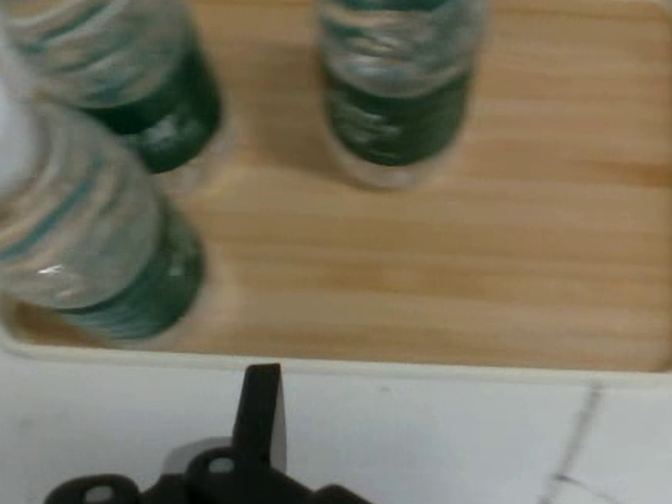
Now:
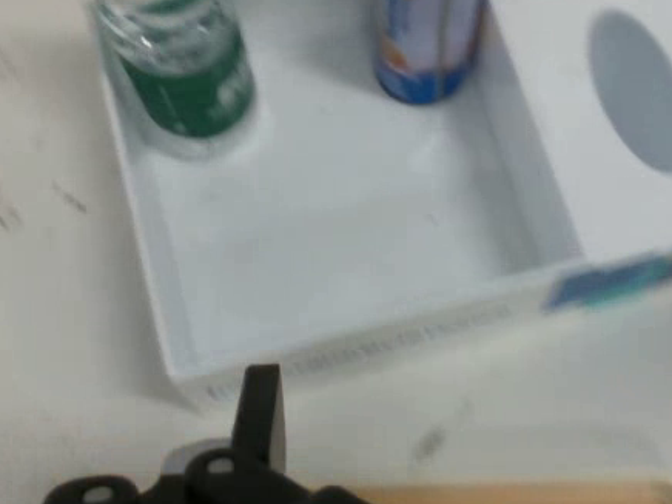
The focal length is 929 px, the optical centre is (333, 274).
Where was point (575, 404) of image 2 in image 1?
out of view
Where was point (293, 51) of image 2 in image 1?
out of view
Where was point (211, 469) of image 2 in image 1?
on the gripper
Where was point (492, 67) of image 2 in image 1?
out of view
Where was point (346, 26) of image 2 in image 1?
out of view
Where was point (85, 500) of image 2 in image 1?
on the gripper
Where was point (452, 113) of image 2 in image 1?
out of view
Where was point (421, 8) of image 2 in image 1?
out of view
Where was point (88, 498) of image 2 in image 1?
on the gripper
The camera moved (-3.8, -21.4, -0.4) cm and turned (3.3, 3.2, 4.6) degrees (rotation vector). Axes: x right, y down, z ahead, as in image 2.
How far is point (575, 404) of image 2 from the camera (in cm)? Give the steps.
Same point in image 1: out of view, so can't triangulate
Estimated depth ≈ 47.1 cm
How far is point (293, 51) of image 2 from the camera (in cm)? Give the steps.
Same point in image 1: out of view, so can't triangulate
Estimated depth ≈ 53.8 cm
